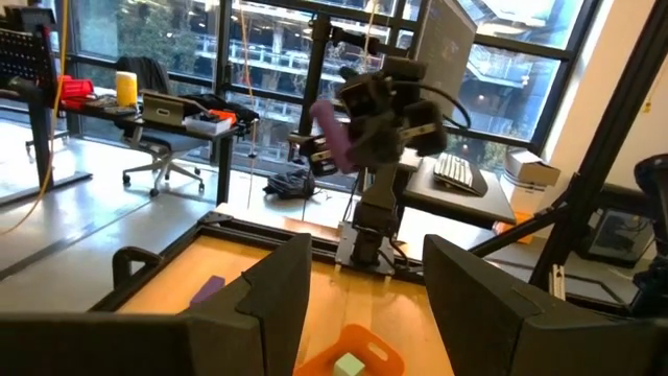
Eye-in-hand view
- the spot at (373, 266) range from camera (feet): 2
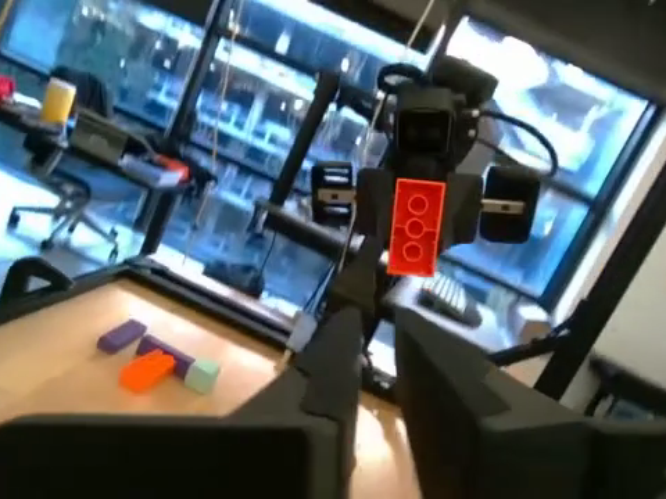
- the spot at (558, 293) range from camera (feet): 11
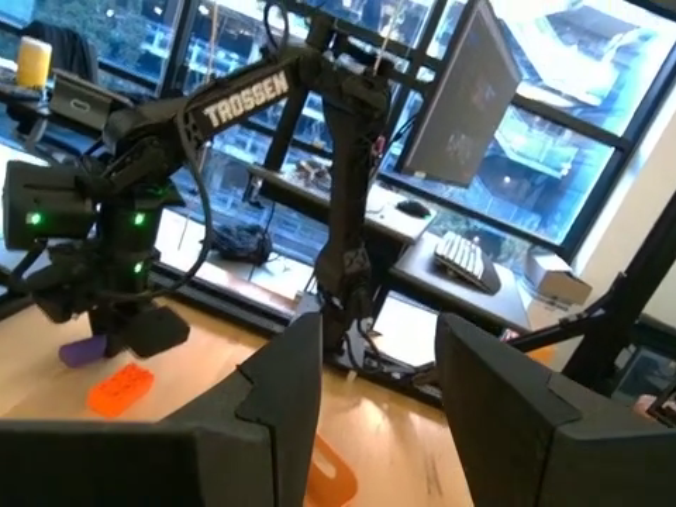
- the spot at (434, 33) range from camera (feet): 11
